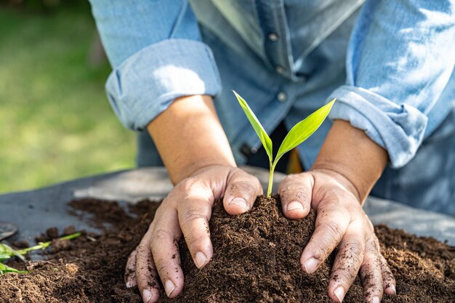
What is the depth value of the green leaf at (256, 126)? That's 0.684 m.
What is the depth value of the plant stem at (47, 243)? That's 0.763 m.
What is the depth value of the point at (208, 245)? That's 0.664 m.
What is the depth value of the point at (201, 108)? That's 0.808 m.
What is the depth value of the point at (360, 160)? That's 0.762 m.
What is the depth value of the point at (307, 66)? That's 0.964 m.
